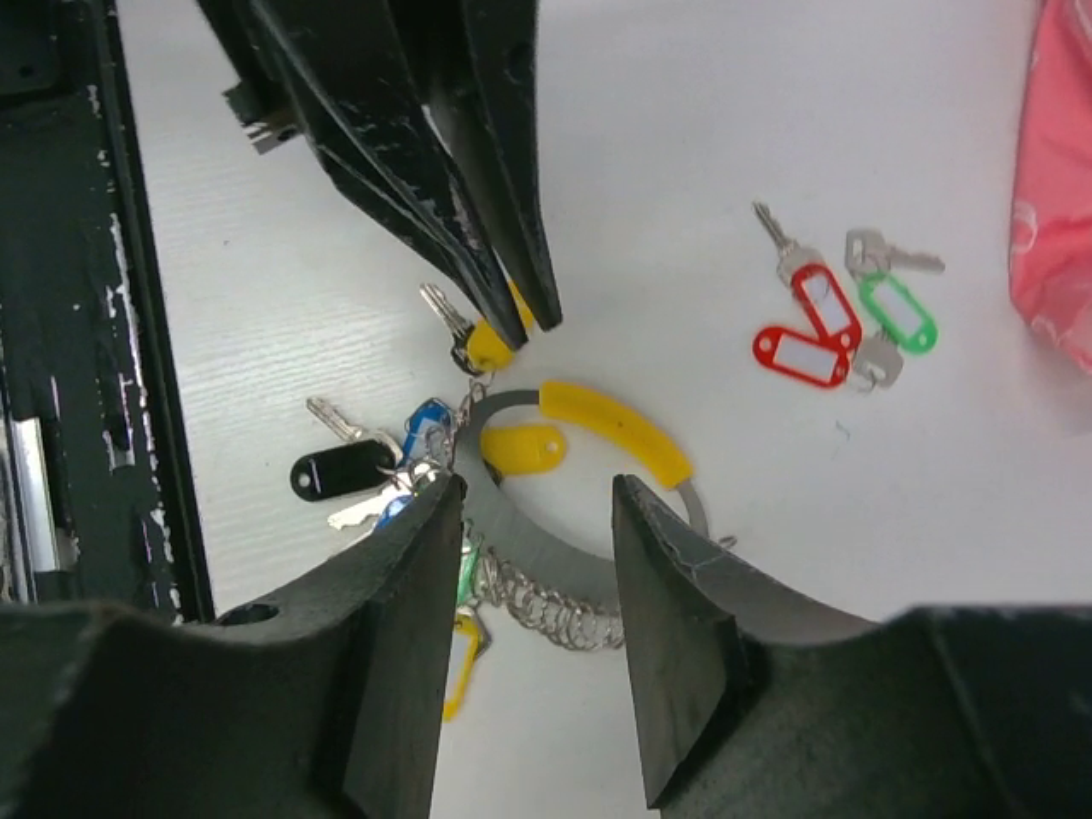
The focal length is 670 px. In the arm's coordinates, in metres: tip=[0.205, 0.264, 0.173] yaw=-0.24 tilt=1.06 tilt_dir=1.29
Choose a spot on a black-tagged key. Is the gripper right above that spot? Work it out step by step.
Black-tagged key: pixel (343, 470)
Spot straight below the gripper: (515, 506)
Gap right in the picture ≈ -0.077 m
Gap up in the picture ≈ 0.016 m
Picture right, in the arm's axes = (cos(yaw), sin(yaw)) = (cos(-0.24), sin(-0.24)) = (0.971, -0.238)
Picture up, in the arm's axes = (-sin(yaw), cos(yaw)) = (0.238, 0.971)
Move = gap right · picture right + gap up · picture up = -0.077 · (0.971, -0.238) + 0.016 · (0.238, 0.971) = (-0.071, 0.034) m
New position = tip + move = (0.205, 0.264) + (-0.071, 0.034) = (0.134, 0.298) m
Distance to move = √((-0.071)² + 0.034²) = 0.079 m
Lined up (within 0.02 m)? 0.079 ≥ 0.02, so no
